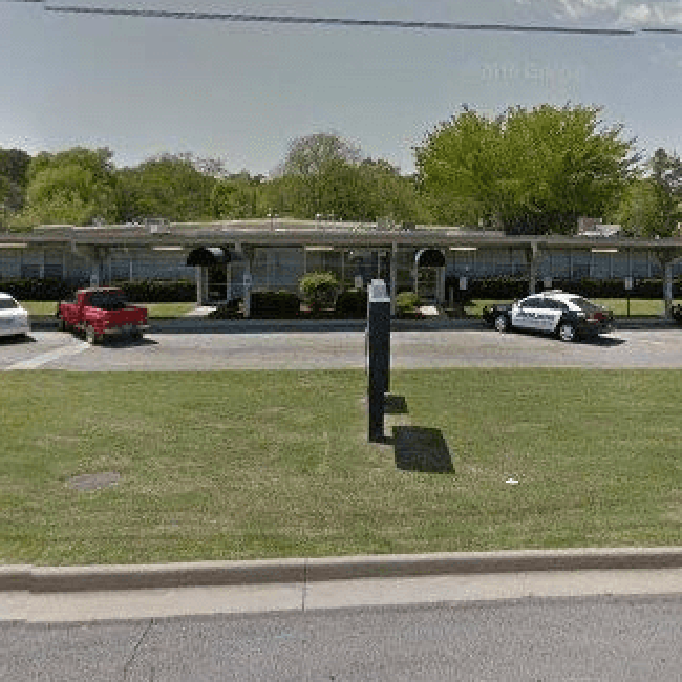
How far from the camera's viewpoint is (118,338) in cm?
2334

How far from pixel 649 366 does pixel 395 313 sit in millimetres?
14334

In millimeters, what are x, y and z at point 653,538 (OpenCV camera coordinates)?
(3016, 1870, 6626)

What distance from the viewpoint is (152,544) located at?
6.94m

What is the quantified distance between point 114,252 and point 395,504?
3369cm

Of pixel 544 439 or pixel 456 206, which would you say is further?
pixel 456 206

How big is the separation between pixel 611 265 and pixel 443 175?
14.7 metres

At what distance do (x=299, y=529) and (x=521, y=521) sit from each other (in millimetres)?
2209

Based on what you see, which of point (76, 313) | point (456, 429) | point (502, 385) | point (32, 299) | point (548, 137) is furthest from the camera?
point (548, 137)

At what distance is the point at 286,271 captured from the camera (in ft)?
122

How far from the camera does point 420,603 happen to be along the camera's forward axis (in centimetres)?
586

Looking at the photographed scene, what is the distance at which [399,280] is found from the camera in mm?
37484

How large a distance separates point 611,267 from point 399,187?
1039 inches

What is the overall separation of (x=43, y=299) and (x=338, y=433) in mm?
30950

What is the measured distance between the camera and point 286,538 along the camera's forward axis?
7025mm

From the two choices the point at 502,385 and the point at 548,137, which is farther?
the point at 548,137

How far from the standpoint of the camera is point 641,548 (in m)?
6.40

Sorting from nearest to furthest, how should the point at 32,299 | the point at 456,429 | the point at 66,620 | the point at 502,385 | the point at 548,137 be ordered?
the point at 66,620
the point at 456,429
the point at 502,385
the point at 32,299
the point at 548,137

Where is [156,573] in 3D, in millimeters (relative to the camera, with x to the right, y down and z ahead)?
(-1455, 1857, 6398)

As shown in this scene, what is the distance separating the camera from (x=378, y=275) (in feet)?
118

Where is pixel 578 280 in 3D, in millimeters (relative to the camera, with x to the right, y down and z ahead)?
(13866, -3554, 38833)

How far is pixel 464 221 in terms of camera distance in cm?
5548

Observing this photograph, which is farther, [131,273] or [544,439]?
[131,273]
